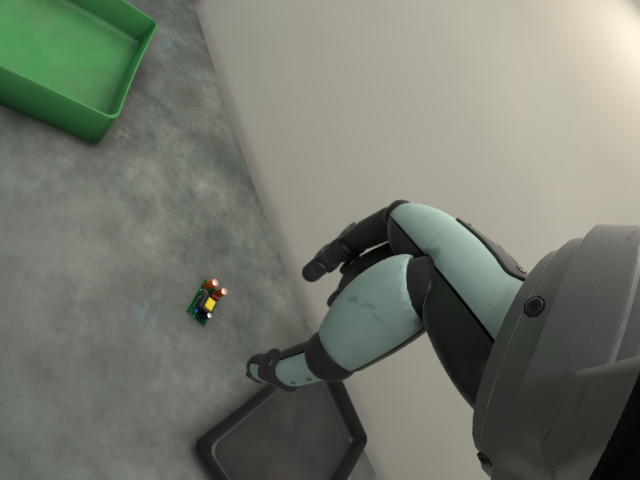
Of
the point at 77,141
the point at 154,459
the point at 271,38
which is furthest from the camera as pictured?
the point at 271,38

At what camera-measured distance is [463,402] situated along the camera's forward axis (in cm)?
34.0

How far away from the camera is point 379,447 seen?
40.5cm

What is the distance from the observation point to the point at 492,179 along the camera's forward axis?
0.991ft

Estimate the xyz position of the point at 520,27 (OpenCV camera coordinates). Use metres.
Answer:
(0.253, -0.269, 0.250)

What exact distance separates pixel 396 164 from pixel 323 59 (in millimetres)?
188

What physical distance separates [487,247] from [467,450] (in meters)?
0.457

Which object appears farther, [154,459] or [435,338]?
[154,459]

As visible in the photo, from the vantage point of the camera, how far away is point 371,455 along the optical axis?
0.413 meters

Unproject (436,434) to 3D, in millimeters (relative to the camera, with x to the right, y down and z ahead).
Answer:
(175, 293, 361)

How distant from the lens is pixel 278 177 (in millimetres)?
426

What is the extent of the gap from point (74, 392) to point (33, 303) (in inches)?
2.67

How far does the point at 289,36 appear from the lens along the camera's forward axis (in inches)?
15.37

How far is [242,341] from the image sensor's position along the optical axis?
11.73 inches

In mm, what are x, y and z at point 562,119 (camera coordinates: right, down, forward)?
(285, -142, 251)

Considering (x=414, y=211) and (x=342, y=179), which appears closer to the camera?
(x=414, y=211)

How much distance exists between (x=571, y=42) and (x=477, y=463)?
24.23 inches

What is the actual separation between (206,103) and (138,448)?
0.428 metres

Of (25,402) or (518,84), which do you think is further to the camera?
(518,84)

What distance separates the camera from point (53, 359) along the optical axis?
13.5cm

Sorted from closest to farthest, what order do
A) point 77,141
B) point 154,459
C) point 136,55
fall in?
point 154,459, point 77,141, point 136,55

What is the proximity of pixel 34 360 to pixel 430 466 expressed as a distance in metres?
0.531

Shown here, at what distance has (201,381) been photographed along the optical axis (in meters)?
0.236
